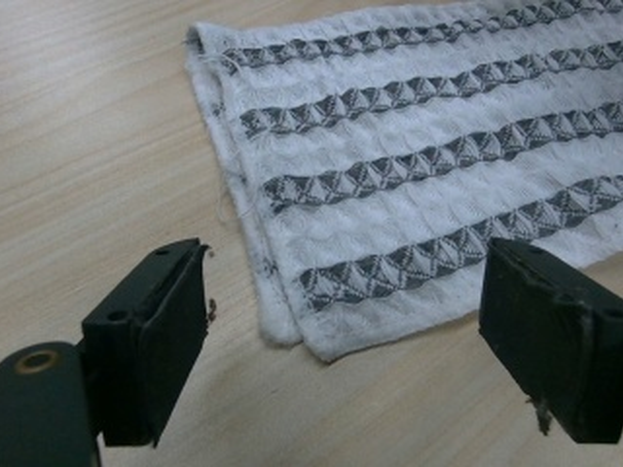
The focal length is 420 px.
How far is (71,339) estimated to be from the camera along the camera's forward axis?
12.2cm

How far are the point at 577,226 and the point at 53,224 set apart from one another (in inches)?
7.01

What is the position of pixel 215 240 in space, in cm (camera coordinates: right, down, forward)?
(-3.2, 0.2, 14.0)

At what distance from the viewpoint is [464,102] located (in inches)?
6.91

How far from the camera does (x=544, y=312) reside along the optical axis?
7.4 cm

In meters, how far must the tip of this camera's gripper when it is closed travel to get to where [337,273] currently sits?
0.019

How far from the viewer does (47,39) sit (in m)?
0.184

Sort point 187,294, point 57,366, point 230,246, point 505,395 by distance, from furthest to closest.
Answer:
point 230,246 → point 505,395 → point 187,294 → point 57,366

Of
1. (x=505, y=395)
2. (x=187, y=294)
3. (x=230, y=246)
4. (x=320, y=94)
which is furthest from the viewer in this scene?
(x=320, y=94)

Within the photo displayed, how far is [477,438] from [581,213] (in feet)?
0.279

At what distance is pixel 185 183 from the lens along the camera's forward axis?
0.492 feet

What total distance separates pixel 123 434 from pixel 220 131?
0.119 m

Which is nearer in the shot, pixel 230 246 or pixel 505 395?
pixel 505 395

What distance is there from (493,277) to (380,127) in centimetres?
9.1

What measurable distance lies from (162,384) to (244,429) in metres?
0.048

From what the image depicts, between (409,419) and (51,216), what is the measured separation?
13.0cm

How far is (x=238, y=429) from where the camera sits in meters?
0.112

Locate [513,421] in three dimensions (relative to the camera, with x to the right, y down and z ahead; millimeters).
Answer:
(56, 52, 116)

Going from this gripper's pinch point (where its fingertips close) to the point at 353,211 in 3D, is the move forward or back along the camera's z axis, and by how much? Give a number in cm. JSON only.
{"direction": "forward", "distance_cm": 3.2}

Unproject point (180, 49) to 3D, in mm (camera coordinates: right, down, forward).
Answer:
(-58, -81, 185)

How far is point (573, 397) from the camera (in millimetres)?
67

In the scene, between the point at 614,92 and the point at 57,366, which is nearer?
the point at 57,366

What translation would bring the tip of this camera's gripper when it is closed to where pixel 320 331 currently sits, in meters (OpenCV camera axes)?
(-0.007, 0.021, 0.010)

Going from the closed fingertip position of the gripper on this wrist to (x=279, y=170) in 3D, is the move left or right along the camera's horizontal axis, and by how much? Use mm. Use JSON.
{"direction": "left", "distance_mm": 21}

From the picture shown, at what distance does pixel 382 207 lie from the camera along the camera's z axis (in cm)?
14.6

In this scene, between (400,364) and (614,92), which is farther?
(614,92)

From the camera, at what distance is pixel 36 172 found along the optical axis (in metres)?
0.150
